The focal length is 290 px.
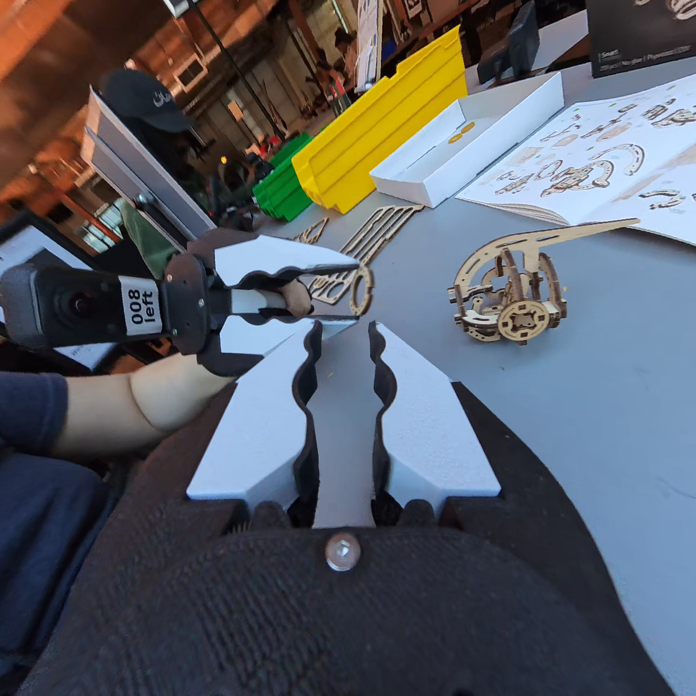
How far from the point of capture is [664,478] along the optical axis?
0.105 m

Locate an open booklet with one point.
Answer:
(583, 169)

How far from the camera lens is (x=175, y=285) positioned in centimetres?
21.4

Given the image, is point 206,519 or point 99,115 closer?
point 206,519

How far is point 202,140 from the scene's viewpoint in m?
4.653

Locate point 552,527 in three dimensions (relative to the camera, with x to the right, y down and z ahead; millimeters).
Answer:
(40, 35, 57)

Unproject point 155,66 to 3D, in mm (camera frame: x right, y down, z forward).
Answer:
(-3245, -4735, 4919)

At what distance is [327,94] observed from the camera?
1.035 metres

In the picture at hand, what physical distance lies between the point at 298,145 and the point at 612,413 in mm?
1706

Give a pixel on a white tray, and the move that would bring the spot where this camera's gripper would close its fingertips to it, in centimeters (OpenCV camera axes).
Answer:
(425, 184), offset (8.6, -16.4, 16.4)

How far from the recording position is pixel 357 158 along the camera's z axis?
0.465 meters

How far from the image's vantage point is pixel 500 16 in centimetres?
233.0

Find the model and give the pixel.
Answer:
[508, 301]

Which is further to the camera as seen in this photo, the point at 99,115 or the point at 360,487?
the point at 99,115

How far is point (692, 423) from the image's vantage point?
10.9 cm

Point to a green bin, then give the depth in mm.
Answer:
[282,188], 719 mm

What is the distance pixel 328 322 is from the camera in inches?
6.09

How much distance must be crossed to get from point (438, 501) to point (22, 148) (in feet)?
19.739

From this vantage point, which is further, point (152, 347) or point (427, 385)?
point (152, 347)

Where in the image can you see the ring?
[361, 290]

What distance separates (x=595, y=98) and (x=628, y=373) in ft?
1.060

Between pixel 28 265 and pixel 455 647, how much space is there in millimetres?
223

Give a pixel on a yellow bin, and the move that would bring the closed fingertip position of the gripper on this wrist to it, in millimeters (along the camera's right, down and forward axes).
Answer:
[376,143], offset (47, -311, 309)
